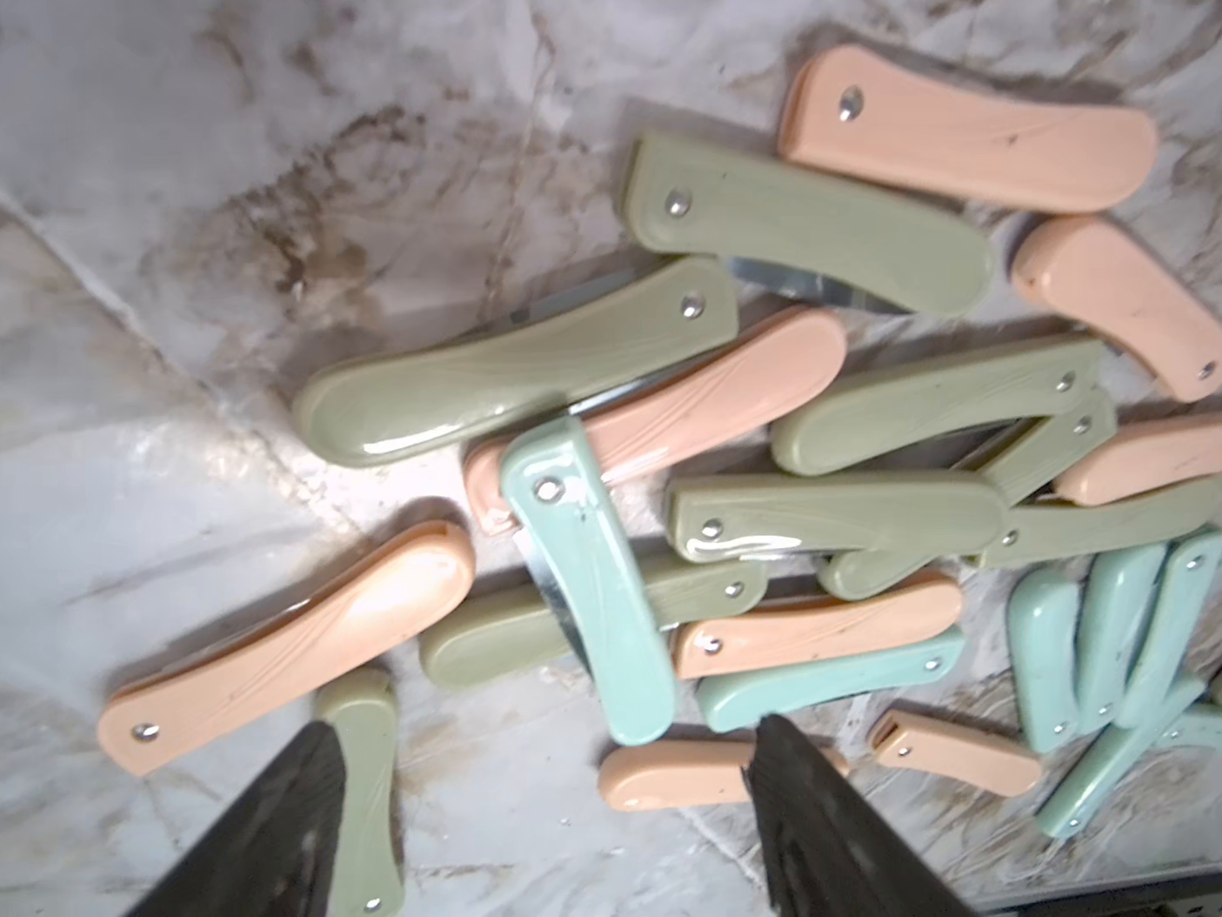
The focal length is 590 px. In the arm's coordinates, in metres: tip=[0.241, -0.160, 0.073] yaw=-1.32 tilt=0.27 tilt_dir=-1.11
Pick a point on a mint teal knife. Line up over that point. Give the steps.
Mint teal knife: pixel (578, 556)
Where the gripper would land: (486, 531)
Offset right in the image ~ 0.019 m
Offset up in the image ~ 0.001 m
Image right, in the arm's axes = (cos(yaw), sin(yaw)) = (cos(-1.32), sin(-1.32)) = (0.248, -0.969)
Image up, in the arm's axes = (-sin(yaw), cos(yaw)) = (0.969, 0.248)
Move = offset right * image right + offset up * image up = 0.019 * (0.248, -0.969) + 0.001 * (0.969, 0.248) = (0.006, -0.018) m
Goal = tip + move = (0.241, -0.160) + (0.006, -0.018) = (0.247, -0.178) m
Length of the move = sqrt(0.006**2 + (-0.018)**2) = 0.019 m
Lined up before the move (within 0.02 m)? 0.019 < 0.02, so yes
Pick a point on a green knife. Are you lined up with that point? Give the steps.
Green knife: pixel (387, 407)
Where the gripper would land: (486, 531)
Offset right in the image ~ -0.020 m
Offset up in the image ~ 0.037 m
Image right, in the arm's axes = (cos(yaw), sin(yaw)) = (cos(-1.32), sin(-1.32)) = (0.248, -0.969)
Image up, in the arm's axes = (-sin(yaw), cos(yaw)) = (0.969, 0.248)
Move = offset right * image right + offset up * image up = -0.020 * (0.248, -0.969) + 0.037 * (0.969, 0.248) = (0.031, 0.029) m
Goal = tip + move = (0.241, -0.160) + (0.031, 0.029) = (0.272, -0.131) m
Length of the move = sqrt(0.031**2 + 0.029**2) = 0.042 m
Lined up (within 0.02 m)? 0.042 >= 0.02, so no
